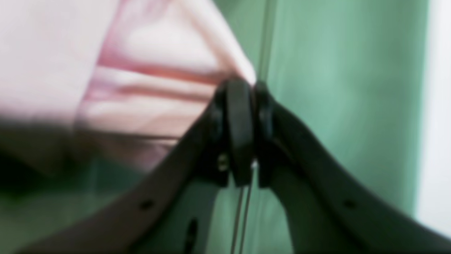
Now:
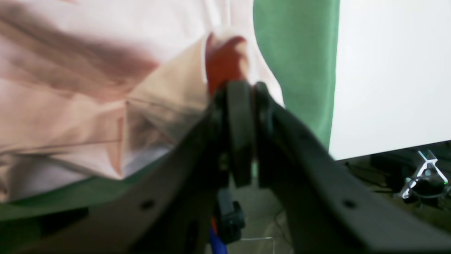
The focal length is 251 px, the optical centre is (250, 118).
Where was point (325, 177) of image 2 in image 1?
on the gripper
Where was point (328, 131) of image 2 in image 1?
out of view
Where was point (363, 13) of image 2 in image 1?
[448, 130]
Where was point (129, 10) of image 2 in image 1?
hidden
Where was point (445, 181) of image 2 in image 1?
out of view
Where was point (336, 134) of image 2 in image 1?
out of view
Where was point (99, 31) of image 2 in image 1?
hidden
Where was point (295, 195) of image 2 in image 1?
on the gripper
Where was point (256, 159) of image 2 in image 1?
on the gripper
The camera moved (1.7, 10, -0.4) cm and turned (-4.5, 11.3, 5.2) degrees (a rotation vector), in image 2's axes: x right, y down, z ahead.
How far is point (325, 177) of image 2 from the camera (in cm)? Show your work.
In image 1: it moves with the camera, so can't triangulate
Estimated depth ≈ 6.7 cm
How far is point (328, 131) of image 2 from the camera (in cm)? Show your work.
In image 1: out of view, so can't triangulate
Estimated depth ≈ 28.7 cm
